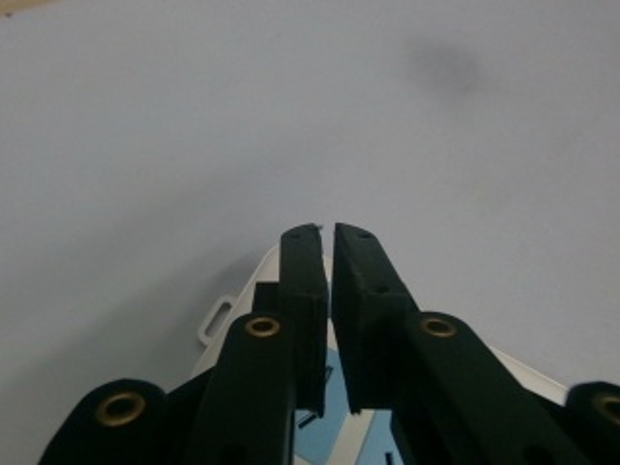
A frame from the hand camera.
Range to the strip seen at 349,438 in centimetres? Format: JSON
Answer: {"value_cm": 13.1}
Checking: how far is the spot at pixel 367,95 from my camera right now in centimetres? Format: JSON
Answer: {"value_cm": 24.9}
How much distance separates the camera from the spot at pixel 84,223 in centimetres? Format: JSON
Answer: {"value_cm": 17.5}
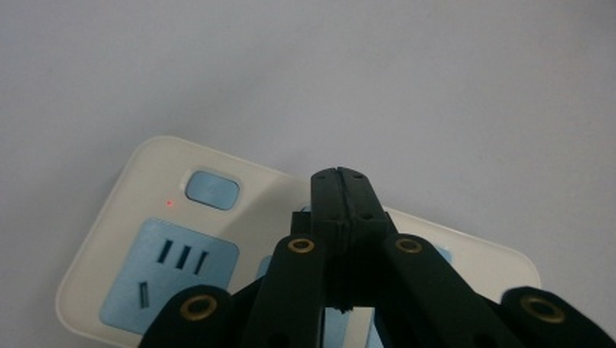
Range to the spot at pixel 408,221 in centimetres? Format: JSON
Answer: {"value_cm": 12.5}
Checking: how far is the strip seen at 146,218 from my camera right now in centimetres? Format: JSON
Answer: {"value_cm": 10.8}
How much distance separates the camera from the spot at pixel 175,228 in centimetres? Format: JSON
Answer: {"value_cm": 10.8}
